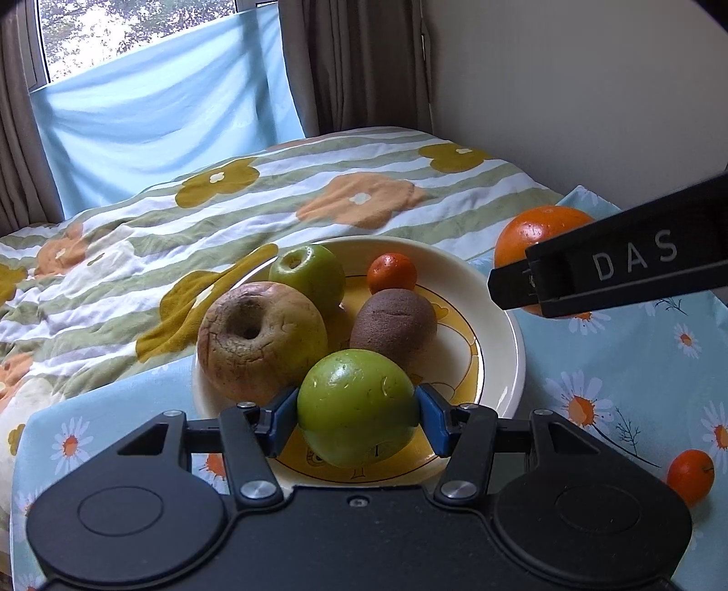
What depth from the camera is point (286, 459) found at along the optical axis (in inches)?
6.76

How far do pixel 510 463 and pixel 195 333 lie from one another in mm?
471

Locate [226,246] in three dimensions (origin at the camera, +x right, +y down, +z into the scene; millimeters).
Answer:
(-278, -145, 669)

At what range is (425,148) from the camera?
0.967m

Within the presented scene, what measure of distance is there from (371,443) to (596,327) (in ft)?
0.715

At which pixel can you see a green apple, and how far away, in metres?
(357, 407), 0.120 metres

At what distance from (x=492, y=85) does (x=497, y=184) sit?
50.3cm

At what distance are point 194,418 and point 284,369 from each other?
3.70 inches

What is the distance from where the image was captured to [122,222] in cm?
78.6

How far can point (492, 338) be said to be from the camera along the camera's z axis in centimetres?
20.4

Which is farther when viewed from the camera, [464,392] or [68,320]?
[68,320]

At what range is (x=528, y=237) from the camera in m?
0.130

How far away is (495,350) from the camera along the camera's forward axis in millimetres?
198

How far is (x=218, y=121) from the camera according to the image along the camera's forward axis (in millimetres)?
1158

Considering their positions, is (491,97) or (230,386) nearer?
(230,386)

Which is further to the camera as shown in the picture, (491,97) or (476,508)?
(491,97)

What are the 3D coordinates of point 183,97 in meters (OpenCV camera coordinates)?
(-0.707, -0.878, 1.024)

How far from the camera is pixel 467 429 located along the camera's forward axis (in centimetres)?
9.0
